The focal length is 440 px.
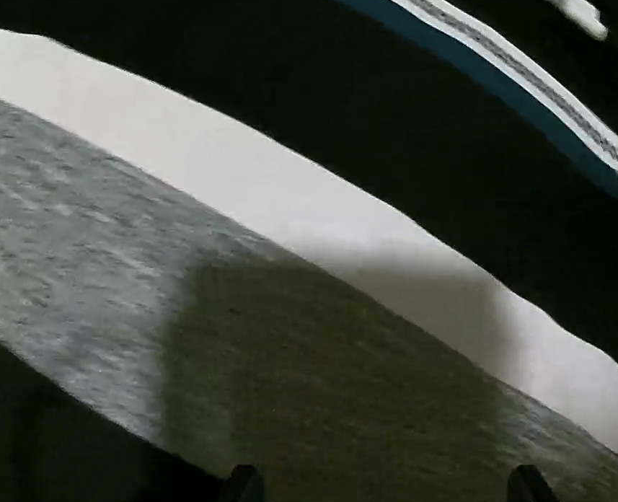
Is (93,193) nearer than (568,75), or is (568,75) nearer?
(93,193)

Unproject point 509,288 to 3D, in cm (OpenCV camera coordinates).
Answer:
(7.0, 1.1, 14.4)

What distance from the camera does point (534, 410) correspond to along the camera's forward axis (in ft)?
0.443

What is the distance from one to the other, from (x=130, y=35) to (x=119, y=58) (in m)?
0.012

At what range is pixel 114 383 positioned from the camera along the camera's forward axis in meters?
0.120

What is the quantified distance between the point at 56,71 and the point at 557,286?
0.208 m

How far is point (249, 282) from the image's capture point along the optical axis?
0.434 feet

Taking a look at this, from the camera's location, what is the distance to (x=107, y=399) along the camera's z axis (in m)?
0.118

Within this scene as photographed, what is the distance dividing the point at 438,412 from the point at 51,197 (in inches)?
5.76

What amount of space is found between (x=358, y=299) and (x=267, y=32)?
0.106m

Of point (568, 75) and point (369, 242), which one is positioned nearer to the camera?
point (369, 242)

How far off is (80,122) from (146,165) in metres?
0.033

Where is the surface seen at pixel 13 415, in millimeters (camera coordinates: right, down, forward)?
(-98, 44, 113)

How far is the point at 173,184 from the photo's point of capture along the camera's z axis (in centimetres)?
13.6

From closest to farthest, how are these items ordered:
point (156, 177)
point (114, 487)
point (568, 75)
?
point (114, 487)
point (156, 177)
point (568, 75)

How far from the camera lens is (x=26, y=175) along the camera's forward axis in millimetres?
130

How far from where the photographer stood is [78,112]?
138 mm

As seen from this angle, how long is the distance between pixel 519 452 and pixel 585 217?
0.325ft

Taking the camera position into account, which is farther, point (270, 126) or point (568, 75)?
point (568, 75)

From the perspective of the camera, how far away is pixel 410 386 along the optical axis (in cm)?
13.1

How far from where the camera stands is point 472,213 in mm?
149

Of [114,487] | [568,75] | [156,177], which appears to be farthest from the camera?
[568,75]

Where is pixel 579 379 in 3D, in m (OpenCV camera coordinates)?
(0.102, 0.045, 0.140)
